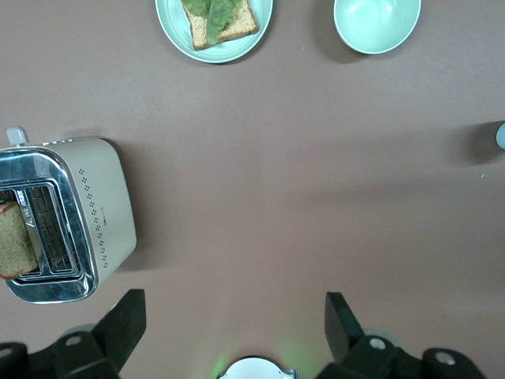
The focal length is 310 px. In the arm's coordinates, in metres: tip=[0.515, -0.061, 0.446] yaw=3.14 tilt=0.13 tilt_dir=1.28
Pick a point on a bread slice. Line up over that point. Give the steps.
Bread slice: at (18, 260)
Where the gripper would land: (258, 175)
Error right in the picture: about -0.355 m
Error up in the picture: about -0.092 m
Picture right, in the arm's axes = (cos(yaw), sin(yaw)) = (cos(3.14), sin(3.14)) = (-1.000, 0.002)
Picture up, in the arm's axes = (-sin(yaw), cos(yaw)) = (-0.002, -1.000)
Move = error right * picture right + error up * picture up = -0.355 * (-1.000, 0.002) + (-0.092) * (-0.002, -1.000) = (0.355, 0.091) m
Target = tip + move = (0.515, -0.061) + (0.355, 0.091) = (0.870, 0.030) m
Distance to move = sqrt(0.355^2 + 0.091^2) = 0.366 m
Already lined up (within 0.02 m)? 0.366 >= 0.02, so no
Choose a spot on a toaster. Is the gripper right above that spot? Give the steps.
Toaster: at (67, 185)
Where the gripper would land: (258, 175)
Error right in the picture: about -0.270 m
Error up in the picture: about 0.019 m (measured parallel to the ground, though from here the point appears below the landing spot)
Picture right, in the arm's axes = (cos(yaw), sin(yaw)) = (cos(3.14), sin(3.14)) = (-1.000, 0.002)
Picture up, in the arm's axes = (-sin(yaw), cos(yaw)) = (-0.002, -1.000)
Move = error right * picture right + error up * picture up = -0.270 * (-1.000, 0.002) + 0.019 * (-0.002, -1.000) = (0.270, -0.020) m
Target = tip + move = (0.515, -0.061) + (0.270, -0.020) = (0.785, -0.081) m
Distance to move = sqrt(0.270^2 + (-0.020)^2) = 0.271 m
Lined up (within 0.02 m)? 0.271 >= 0.02, so no
